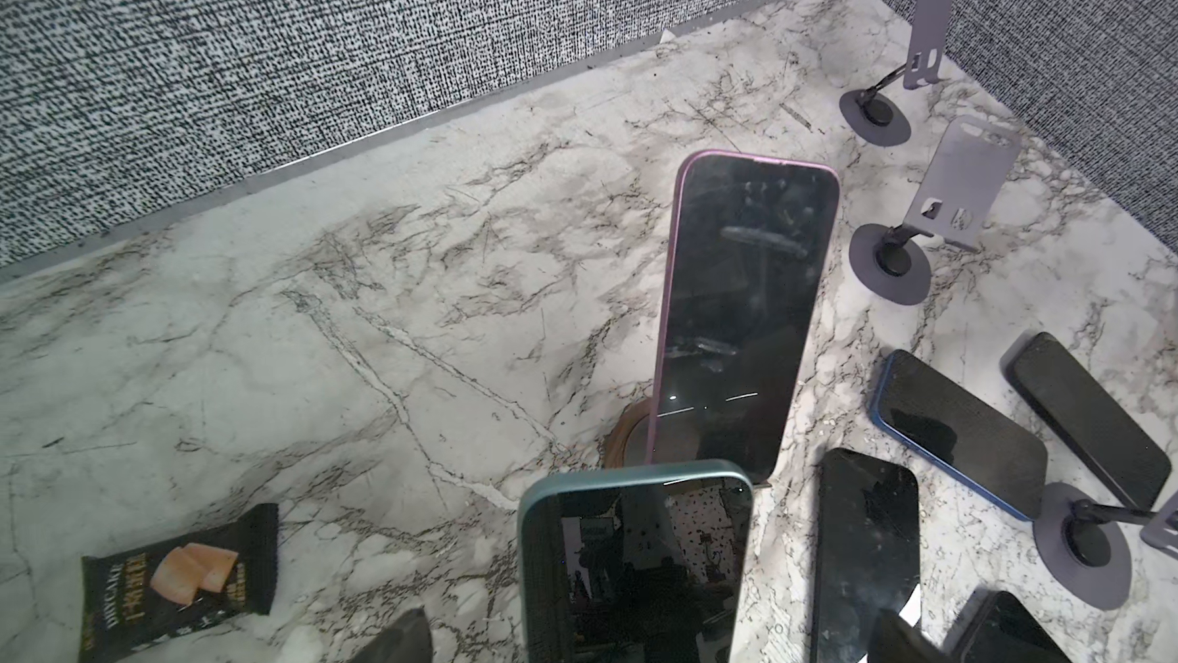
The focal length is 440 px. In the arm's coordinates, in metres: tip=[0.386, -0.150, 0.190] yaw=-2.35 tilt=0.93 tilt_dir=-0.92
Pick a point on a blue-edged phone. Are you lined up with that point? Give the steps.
Blue-edged phone: pixel (635, 537)
Spot straight below the gripper: (615, 620)
Offset right in the image ≈ 0.002 m
Offset up in the image ≈ 0.020 m
Image right, in the arm's axes = (cos(yaw), sin(yaw)) = (cos(-2.35), sin(-2.35)) = (-0.703, -0.711)
Image up, in the arm's axes = (-sin(yaw), cos(yaw)) = (0.711, -0.703)
Move = offset right × image right + offset up × image up = 0.002 × (-0.703, -0.711) + 0.020 × (0.711, -0.703) = (0.013, -0.015) m
New position = tip + move = (0.386, -0.150) + (0.013, -0.015) = (0.399, -0.165) m
Distance to move = √(0.013² + (-0.015)²) = 0.01985 m
Lined up (within 0.02 m)? 0.01985 < 0.02, so yes
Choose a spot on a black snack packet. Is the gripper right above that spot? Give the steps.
Black snack packet: pixel (165, 589)
Spot straight below the gripper: (615, 620)
Offset right in the image ≈ -0.195 m
Offset up in the image ≈ 0.010 m
Image right, in the arm's axes = (cos(yaw), sin(yaw)) = (cos(-2.35), sin(-2.35)) = (-0.703, -0.711)
Image up, in the arm's axes = (-sin(yaw), cos(yaw)) = (0.711, -0.703)
Move = offset right × image right + offset up × image up = -0.195 × (-0.703, -0.711) + 0.010 × (0.711, -0.703) = (0.144, 0.132) m
New position = tip + move = (0.386, -0.150) + (0.144, 0.132) = (0.530, -0.018) m
Distance to move = √(0.144² + 0.132²) = 0.195 m
Lined up (within 0.02 m)? 0.195 ≥ 0.02, so no
